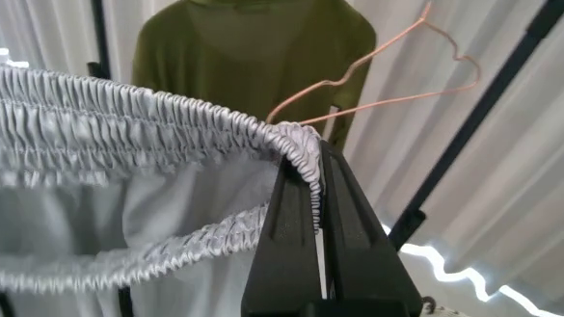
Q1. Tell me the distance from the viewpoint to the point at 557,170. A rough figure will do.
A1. It's about 103 cm away.

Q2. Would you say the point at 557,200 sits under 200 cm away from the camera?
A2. Yes

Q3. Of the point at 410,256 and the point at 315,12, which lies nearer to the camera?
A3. I'd say the point at 315,12.

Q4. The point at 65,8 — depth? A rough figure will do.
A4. It's 145 cm away.

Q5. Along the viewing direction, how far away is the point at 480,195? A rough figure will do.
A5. Estimated at 122 cm.

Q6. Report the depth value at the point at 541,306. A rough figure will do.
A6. Its depth is about 135 cm.

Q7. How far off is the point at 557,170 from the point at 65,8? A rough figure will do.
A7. Roughly 212 cm.

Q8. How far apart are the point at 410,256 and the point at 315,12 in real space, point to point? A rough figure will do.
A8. ~128 cm

